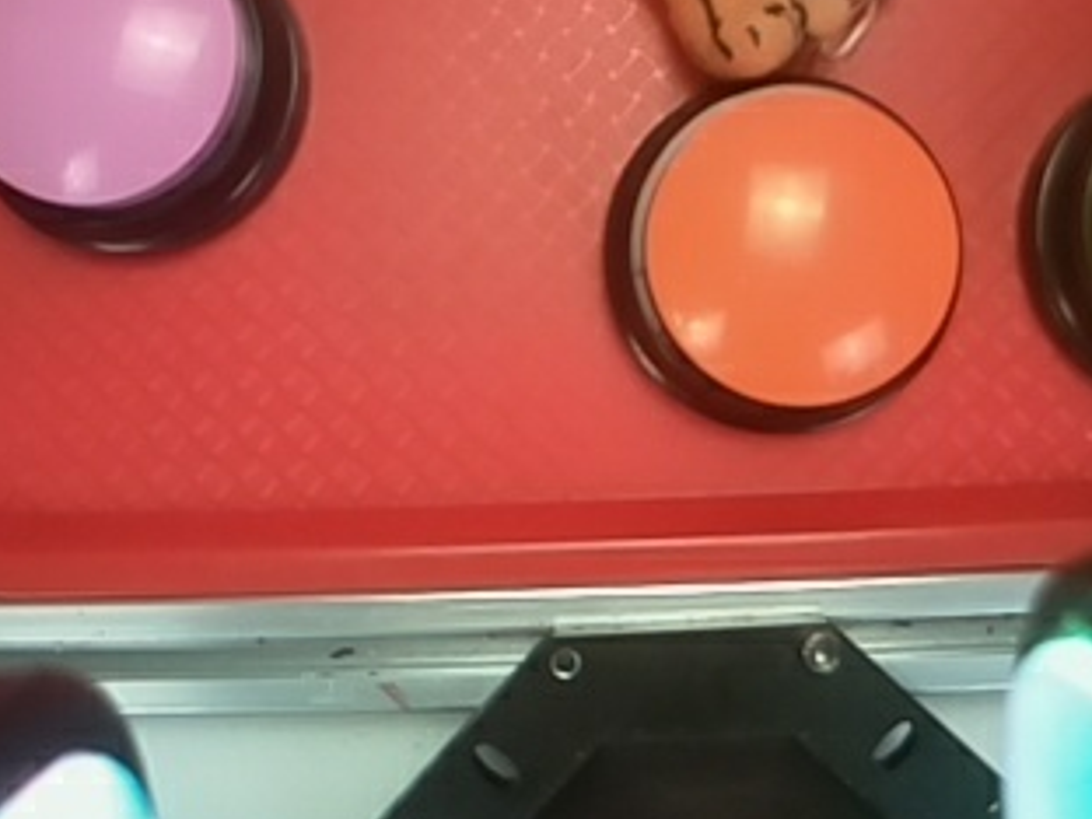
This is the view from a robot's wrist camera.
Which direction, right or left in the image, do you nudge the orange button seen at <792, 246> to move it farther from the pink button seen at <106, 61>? right
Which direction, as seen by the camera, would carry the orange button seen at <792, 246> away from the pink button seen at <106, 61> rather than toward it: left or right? right
